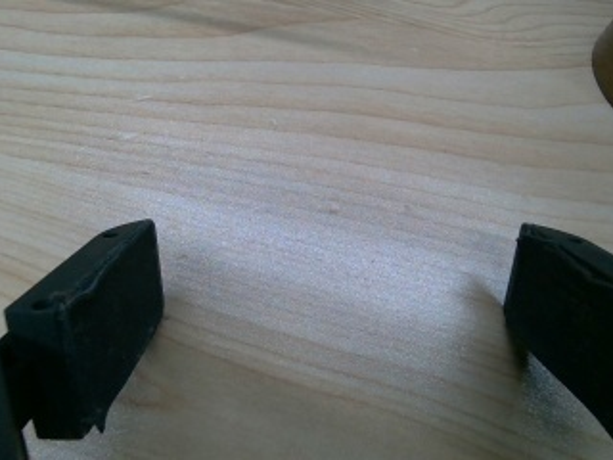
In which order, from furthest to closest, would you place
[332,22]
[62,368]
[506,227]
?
[332,22]
[506,227]
[62,368]

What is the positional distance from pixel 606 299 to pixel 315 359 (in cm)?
5.7

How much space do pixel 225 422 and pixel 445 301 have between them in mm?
58

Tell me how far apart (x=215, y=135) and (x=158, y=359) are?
0.214 feet

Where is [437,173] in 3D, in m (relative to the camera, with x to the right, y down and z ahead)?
(0.037, -0.016, 0.119)

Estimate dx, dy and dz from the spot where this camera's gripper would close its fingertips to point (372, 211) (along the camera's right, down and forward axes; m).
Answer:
(0.011, -0.011, 0.001)

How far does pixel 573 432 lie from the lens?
9.0 centimetres

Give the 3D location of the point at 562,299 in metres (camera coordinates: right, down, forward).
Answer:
(0.045, 0.012, 0.074)

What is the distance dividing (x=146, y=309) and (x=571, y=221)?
10.9cm

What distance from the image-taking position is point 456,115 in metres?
0.129

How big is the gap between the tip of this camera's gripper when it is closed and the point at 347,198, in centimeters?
1.6

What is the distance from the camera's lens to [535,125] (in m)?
0.127

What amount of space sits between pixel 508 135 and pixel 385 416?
0.291 feet

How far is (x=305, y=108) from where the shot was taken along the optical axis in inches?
5.08

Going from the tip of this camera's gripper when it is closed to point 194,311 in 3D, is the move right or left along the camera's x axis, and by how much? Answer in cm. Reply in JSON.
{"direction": "left", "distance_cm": 3.4}

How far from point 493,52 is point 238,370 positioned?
5.11 inches

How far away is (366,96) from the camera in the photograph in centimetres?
13.1

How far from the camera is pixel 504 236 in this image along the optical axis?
0.362ft

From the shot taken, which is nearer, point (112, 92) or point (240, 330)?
point (240, 330)

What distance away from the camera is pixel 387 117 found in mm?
128

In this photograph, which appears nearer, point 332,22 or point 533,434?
point 533,434

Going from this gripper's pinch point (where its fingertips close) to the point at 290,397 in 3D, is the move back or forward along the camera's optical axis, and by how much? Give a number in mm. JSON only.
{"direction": "back", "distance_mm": 21}

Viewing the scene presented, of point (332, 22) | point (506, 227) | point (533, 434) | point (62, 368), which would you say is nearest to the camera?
point (62, 368)

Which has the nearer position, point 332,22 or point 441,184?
point 441,184

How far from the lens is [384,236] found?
11.0 cm

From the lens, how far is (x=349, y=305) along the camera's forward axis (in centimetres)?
10.1

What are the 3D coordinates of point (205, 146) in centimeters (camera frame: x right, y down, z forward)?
(-3.0, -2.5, 12.2)
